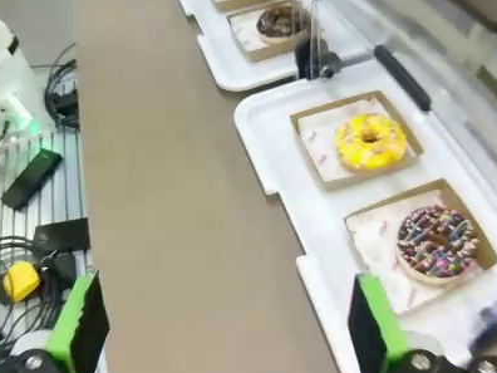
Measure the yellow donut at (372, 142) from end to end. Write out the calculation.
Real size ≈ 9.2 cm
Endpoints: (336, 141), (406, 141)
Size in the image = 406 - 336 = 70 px
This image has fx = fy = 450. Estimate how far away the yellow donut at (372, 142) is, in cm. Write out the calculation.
Distance = focal length × real size / size in the image = 450 × 9.2 / 70 = 59.1 cm
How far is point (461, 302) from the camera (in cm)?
40.8
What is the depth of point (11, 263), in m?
0.77
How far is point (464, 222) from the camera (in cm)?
44.7
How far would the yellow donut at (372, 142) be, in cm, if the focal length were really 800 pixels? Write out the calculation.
Distance = focal length × real size / size in the image = 800 × 9.2 / 70 = 105.1 cm
